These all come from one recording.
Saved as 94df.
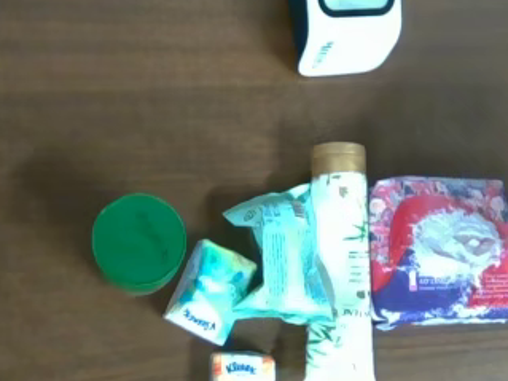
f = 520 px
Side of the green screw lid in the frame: left.
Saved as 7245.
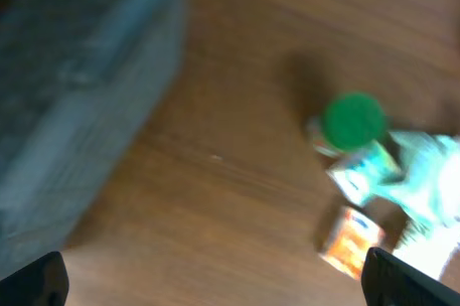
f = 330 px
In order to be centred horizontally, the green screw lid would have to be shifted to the left.
